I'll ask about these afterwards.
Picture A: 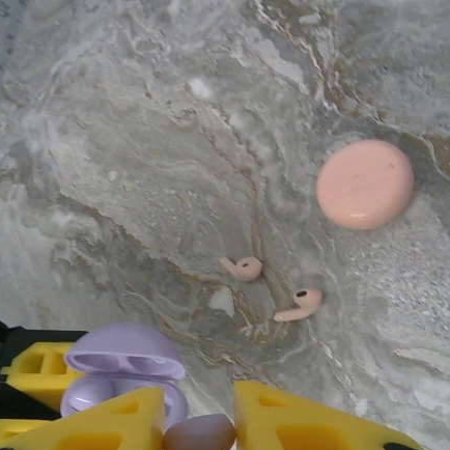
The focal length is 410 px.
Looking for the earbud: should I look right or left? Right.
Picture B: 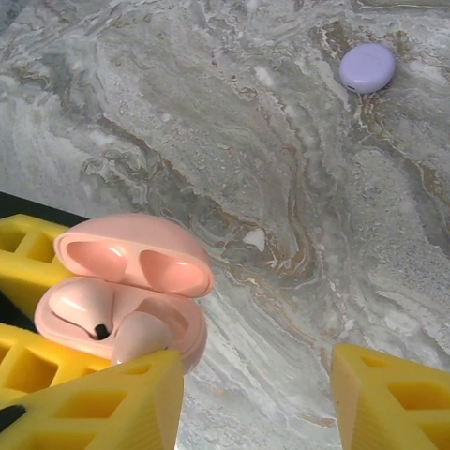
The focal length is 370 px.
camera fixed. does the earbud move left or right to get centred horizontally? Right.
